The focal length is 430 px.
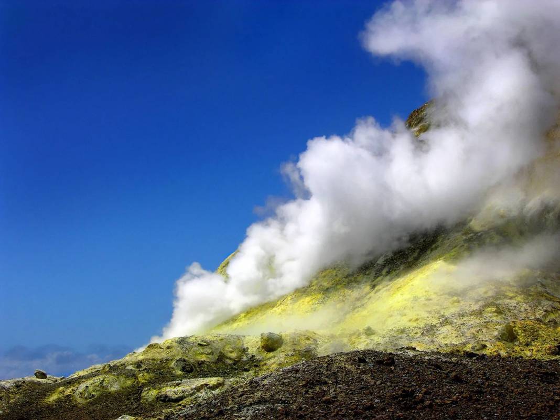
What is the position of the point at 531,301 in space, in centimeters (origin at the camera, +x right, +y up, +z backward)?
(1838, -671, -3170)

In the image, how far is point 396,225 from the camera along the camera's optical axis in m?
54.7

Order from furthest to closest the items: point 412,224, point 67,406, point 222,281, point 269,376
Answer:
point 222,281 → point 412,224 → point 67,406 → point 269,376

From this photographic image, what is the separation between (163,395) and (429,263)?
90.6ft

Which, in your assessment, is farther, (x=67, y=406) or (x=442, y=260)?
(x=442, y=260)

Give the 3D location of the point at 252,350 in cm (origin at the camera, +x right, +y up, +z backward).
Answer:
(-214, -1111, -3444)

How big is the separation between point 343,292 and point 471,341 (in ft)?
69.6

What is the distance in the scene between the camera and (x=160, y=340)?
235 ft

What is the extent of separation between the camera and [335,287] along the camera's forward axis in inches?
1997

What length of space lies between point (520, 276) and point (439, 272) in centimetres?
638

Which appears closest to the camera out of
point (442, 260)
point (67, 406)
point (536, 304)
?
point (67, 406)

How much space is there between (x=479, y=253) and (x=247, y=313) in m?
31.9

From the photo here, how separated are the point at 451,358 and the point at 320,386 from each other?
28.8 feet

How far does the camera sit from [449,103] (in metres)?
64.2

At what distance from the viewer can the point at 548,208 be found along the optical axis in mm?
39375

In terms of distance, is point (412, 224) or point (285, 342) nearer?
point (285, 342)

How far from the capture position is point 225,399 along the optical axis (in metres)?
18.6

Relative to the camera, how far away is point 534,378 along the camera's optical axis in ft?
62.6

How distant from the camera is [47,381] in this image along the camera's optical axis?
3309 centimetres

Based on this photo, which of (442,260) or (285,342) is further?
(442,260)

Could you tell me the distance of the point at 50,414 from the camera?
81.3 feet

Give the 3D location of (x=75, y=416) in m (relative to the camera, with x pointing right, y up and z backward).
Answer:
(-11.20, -11.33, -23.80)

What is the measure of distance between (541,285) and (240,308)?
130 ft
